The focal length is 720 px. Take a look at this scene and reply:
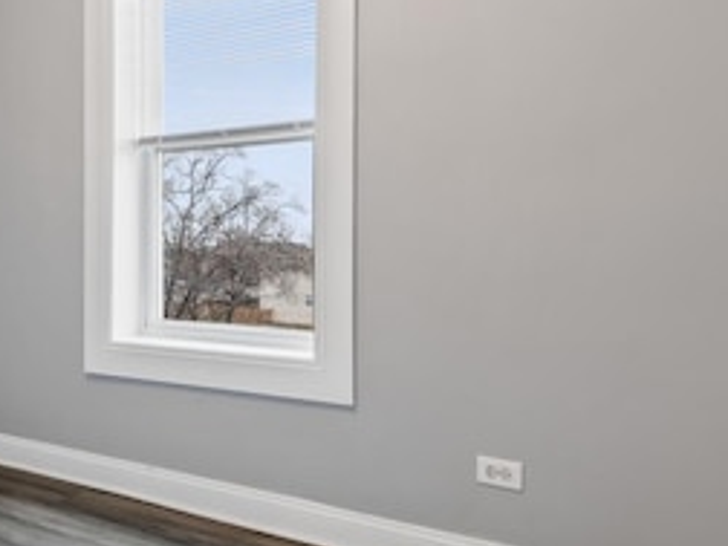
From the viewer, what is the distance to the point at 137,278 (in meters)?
3.10

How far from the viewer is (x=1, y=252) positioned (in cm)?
316

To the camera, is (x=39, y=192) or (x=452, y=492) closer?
(x=452, y=492)

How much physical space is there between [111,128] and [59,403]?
1260mm

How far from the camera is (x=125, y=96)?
2.99 metres

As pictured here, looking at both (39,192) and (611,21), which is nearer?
(611,21)

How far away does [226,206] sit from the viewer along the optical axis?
2983mm

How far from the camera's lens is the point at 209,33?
2.95 meters

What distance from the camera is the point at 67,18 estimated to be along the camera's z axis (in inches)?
116

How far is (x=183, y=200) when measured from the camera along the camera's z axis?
3.07 m

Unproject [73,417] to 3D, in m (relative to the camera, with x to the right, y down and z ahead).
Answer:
(-1.31, 0.65, 3.06)

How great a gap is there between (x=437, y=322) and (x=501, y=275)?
0.81 ft

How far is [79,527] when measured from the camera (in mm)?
2601

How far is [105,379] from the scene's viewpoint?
298 cm

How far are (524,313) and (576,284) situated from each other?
0.17 meters

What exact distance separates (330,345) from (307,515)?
0.63 metres

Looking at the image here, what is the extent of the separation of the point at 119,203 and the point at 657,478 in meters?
2.13

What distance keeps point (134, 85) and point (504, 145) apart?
1633mm

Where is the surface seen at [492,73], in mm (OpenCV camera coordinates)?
(362, -630, 2376)

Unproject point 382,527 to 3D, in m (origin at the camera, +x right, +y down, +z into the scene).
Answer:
(0.02, 0.84, 2.58)

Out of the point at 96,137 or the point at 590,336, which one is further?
the point at 96,137
